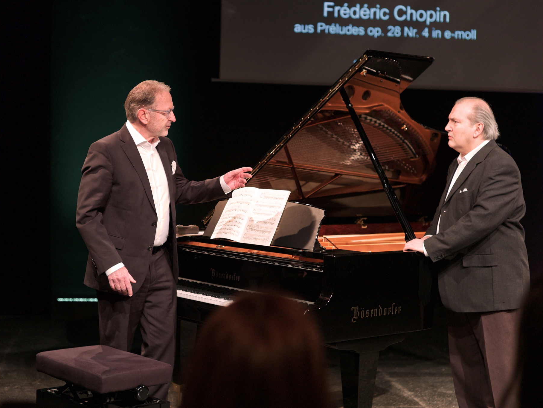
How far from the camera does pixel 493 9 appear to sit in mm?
5297

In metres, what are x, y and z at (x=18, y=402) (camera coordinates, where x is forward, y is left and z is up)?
(3.16, 1.37, -1.07)

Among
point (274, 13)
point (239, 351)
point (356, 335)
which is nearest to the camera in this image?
point (239, 351)

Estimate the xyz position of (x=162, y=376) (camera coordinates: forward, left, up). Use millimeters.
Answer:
(2278, 424, -671)

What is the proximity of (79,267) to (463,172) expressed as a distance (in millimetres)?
3776

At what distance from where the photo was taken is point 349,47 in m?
5.24

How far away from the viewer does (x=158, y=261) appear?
2.74 meters

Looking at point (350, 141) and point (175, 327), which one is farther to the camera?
point (350, 141)

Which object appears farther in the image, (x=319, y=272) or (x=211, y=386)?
(x=319, y=272)

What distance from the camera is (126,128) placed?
2757 millimetres

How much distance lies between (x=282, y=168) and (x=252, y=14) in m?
2.08

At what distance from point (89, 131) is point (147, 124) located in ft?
9.26

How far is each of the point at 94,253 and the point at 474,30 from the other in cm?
420

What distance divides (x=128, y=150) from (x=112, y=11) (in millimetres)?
3107

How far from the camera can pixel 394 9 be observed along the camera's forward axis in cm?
518

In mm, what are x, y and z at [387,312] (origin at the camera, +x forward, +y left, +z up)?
(2707, -538, -502)

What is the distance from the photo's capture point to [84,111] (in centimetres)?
531

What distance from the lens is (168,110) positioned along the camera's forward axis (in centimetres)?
274

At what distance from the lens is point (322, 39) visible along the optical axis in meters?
5.21

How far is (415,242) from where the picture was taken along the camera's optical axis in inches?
110

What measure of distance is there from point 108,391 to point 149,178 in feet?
3.36

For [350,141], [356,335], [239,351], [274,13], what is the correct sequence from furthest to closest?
[274,13] → [350,141] → [356,335] → [239,351]
